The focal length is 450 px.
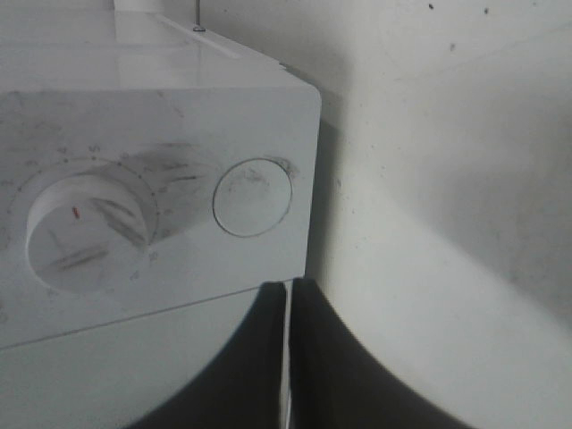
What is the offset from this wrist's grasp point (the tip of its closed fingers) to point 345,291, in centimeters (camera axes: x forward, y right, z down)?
(9.8, 2.9, 1.5)

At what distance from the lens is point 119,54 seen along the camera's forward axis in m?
0.200

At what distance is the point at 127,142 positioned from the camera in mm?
154

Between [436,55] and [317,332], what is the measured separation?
4.12 inches

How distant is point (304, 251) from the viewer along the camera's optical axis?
210mm

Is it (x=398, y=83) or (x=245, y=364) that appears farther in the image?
(x=398, y=83)

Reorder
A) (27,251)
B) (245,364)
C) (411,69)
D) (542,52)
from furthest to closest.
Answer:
(411,69) → (27,251) → (542,52) → (245,364)

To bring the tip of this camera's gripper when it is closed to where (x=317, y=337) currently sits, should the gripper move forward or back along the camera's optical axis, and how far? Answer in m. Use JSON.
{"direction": "back", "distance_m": 0.034}

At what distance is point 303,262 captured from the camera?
21.3 centimetres

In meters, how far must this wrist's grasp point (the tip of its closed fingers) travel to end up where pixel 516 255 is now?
0.068

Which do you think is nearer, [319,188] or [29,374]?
[29,374]

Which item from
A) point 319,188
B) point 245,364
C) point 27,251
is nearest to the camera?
point 245,364

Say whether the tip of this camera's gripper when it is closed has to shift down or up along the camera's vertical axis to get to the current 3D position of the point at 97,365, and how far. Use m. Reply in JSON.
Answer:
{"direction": "down", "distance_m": 0.038}

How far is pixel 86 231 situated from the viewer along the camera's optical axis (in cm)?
14.3

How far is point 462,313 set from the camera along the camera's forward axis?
0.151m

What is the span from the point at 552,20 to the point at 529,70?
1.3cm

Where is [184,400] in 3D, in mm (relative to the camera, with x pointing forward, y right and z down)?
(66, -15, 30)

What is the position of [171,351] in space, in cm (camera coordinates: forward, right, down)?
(19.9, -5.1, 6.8)

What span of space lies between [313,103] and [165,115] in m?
0.059

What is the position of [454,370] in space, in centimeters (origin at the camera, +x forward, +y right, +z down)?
(15.8, 5.9, 6.1)

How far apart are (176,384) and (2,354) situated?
0.245 ft

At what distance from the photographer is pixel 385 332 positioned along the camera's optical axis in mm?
192

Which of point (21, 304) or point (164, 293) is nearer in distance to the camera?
point (21, 304)

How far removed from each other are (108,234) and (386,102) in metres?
0.112

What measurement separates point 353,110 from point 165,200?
3.47 inches

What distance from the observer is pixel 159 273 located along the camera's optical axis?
0.180 metres

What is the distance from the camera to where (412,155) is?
164 millimetres
